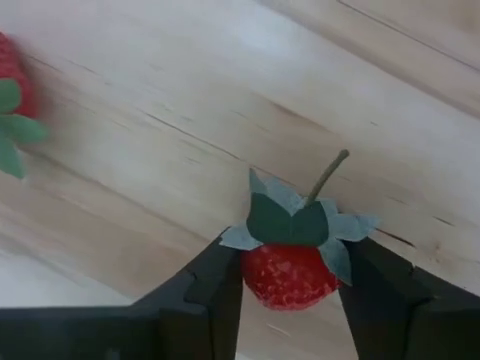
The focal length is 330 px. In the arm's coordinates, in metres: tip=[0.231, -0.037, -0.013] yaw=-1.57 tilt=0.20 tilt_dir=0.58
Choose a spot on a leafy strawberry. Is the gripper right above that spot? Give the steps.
Leafy strawberry: pixel (297, 268)
Spot straight below the gripper: (287, 237)
Offset right in the image ~ 0.003 m
Offset up in the image ~ -0.002 m
Image right, in the arm's axes = (cos(yaw), sin(yaw)) = (cos(-1.57), sin(-1.57)) = (0.001, -1.000)
Image up, in the arm's axes = (-sin(yaw), cos(yaw)) = (1.000, 0.001)
Move = offset right * image right + offset up * image up = 0.003 * (0.001, -1.000) + (-0.002) * (1.000, 0.001) = (-0.002, -0.003) m
Target = tip + move = (0.231, -0.037) + (-0.002, -0.003) = (0.229, -0.040) m
Distance to move = sqrt((-0.002)**2 + (-0.003)**2) = 0.004 m
Lined up (within 0.02 m)? 0.004 < 0.02, so yes
